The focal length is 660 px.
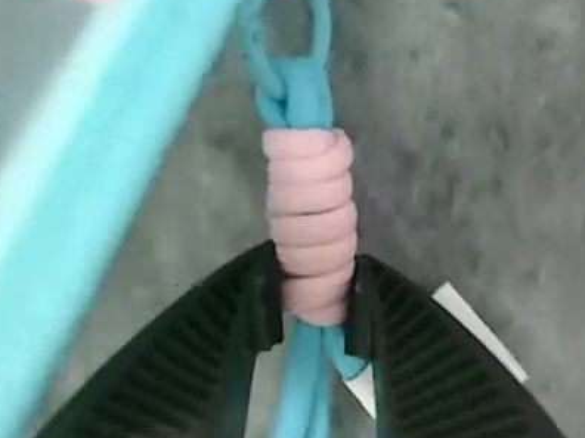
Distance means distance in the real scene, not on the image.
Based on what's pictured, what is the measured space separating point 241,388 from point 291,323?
0.025 metres

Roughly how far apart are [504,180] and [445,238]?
0.055ft

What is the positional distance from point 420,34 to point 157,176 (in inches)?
2.29

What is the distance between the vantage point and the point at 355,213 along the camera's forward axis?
0.124m

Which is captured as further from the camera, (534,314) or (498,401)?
(534,314)

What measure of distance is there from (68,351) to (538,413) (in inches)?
3.65

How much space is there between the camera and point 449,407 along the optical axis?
9.3 cm

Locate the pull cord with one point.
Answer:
(288,86)

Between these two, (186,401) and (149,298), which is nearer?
(186,401)

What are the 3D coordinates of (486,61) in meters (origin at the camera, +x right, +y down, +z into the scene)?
(0.037, -0.030, 0.124)

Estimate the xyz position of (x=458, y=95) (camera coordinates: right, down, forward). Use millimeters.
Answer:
(32, -24, 126)

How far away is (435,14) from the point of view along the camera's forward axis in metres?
0.121

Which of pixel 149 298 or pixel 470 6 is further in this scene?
pixel 149 298

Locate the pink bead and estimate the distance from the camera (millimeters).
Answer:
[310,204], 119 millimeters

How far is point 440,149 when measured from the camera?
129 mm

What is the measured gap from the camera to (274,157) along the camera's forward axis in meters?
0.121

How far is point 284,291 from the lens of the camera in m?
0.125

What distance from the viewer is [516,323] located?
141 mm

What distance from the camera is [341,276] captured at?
0.125 meters
